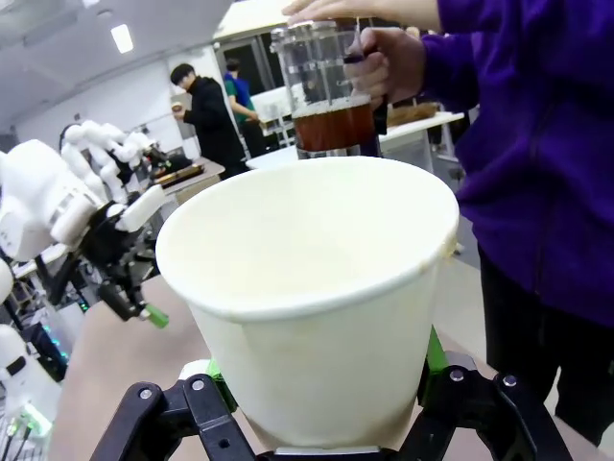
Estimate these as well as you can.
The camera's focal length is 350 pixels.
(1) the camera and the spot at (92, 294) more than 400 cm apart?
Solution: No.
